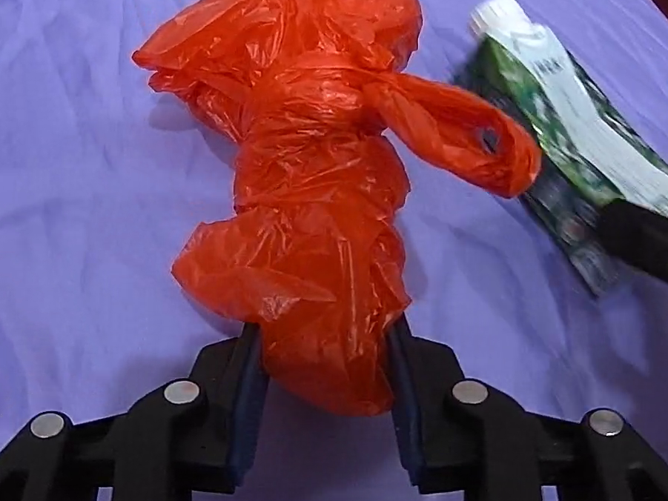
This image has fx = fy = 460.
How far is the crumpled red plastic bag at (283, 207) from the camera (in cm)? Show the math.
Physical size ~ 8.1 cm
Opposite edges: (194, 301), (412, 75)
Apparent size = sqrt((412 - 194)**2 + (301 - 75)**2) = 314 px
Depth = focal length * physical size / apparent size = 460 * 8.1 / 314 = 11.9 cm
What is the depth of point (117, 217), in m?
0.15
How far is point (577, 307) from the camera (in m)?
0.15
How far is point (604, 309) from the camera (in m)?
0.15
